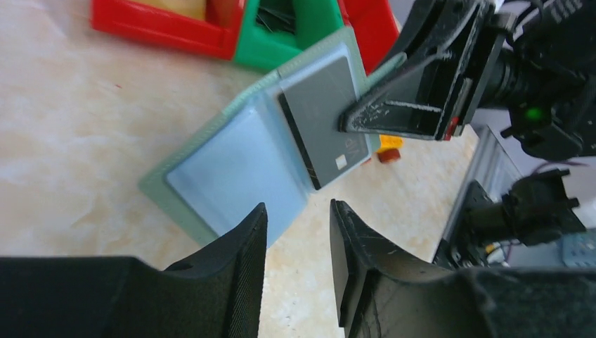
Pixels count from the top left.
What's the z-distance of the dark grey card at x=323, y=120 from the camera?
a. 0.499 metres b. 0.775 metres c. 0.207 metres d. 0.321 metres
c
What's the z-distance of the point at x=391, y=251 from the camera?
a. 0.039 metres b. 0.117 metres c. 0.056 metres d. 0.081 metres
d
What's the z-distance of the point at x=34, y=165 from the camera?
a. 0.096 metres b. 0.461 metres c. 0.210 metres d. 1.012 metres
c
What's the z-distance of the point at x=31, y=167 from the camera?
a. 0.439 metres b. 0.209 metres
b
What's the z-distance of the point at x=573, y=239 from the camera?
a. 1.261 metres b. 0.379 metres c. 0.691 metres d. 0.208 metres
c
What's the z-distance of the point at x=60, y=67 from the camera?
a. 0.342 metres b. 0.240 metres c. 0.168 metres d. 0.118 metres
b
